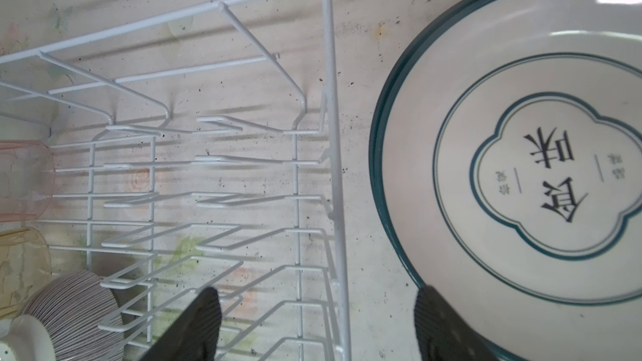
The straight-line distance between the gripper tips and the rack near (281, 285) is 17.0cm.
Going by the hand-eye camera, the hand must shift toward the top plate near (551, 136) up.
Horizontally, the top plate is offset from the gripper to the right.
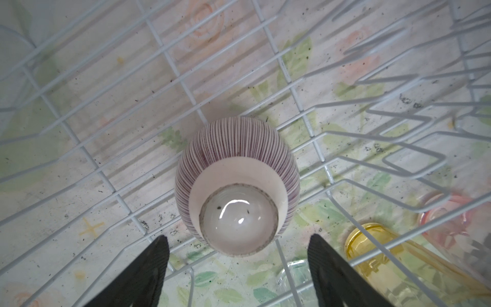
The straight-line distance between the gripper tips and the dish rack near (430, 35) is 25.2cm.
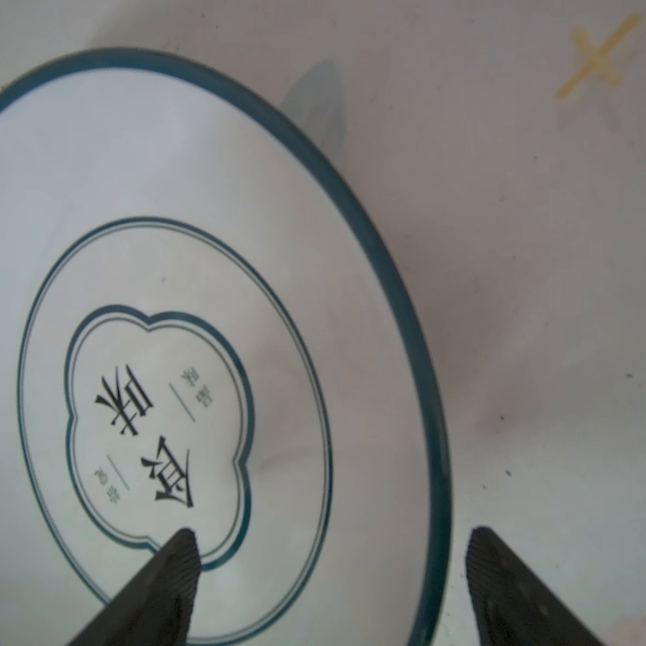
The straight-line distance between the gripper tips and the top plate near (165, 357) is 7.5cm.
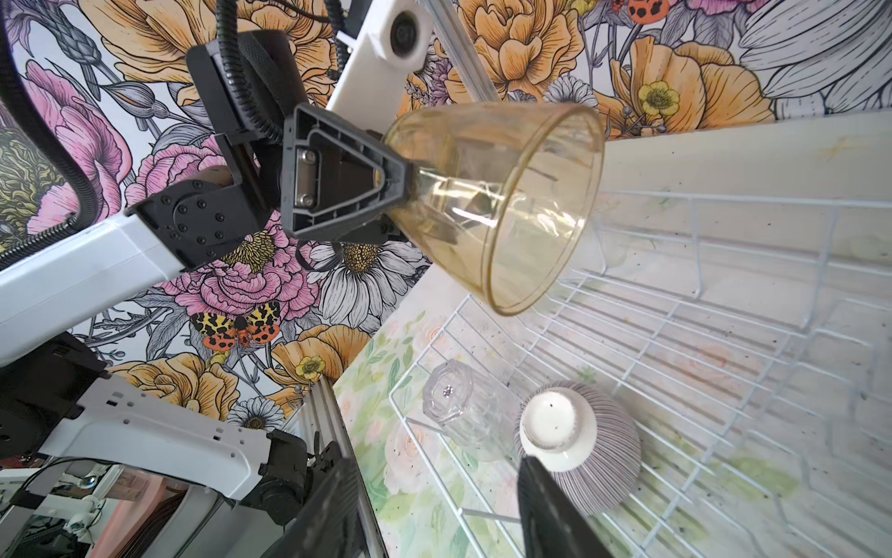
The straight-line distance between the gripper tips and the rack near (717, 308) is 36.4cm.
